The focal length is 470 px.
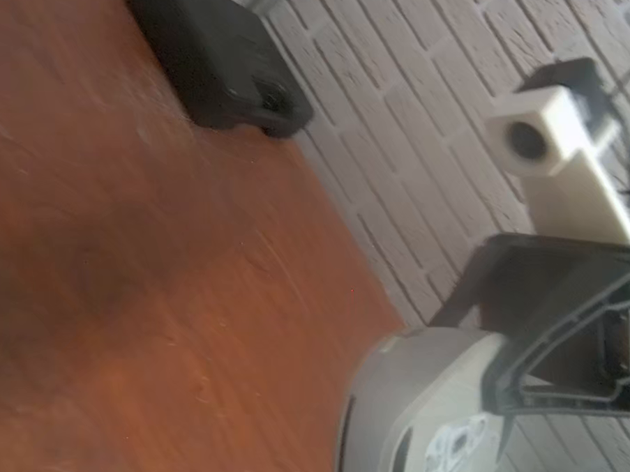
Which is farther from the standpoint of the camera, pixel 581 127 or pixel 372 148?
pixel 372 148

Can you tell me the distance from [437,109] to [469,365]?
0.61m

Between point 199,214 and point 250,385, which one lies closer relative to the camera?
point 250,385

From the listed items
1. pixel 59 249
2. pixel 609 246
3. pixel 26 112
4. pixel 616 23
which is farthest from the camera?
pixel 616 23

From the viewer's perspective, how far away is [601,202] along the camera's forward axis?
0.713 ft

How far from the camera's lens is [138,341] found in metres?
0.34

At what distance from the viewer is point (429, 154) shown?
73.3cm

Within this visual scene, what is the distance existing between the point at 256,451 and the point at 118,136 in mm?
283

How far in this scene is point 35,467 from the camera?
251 millimetres

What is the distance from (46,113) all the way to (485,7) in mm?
582

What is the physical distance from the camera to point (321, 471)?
0.42 m

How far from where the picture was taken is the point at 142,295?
36.3cm

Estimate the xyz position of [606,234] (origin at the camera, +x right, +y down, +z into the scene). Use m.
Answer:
(0.140, -0.001, 0.218)

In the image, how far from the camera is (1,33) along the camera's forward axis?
15.40 inches

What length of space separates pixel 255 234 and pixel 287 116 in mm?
221

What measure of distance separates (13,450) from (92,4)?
437 millimetres

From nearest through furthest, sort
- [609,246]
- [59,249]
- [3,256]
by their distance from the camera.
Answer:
[609,246], [3,256], [59,249]

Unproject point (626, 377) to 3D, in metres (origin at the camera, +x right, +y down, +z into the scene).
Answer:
(0.136, 0.058, 0.199)

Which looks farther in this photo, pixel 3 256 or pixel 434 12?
pixel 434 12

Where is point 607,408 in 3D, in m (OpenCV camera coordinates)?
(0.128, 0.071, 0.199)

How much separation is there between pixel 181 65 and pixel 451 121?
40.1cm

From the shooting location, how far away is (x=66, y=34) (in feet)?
1.49

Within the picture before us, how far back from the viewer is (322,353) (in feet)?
1.69
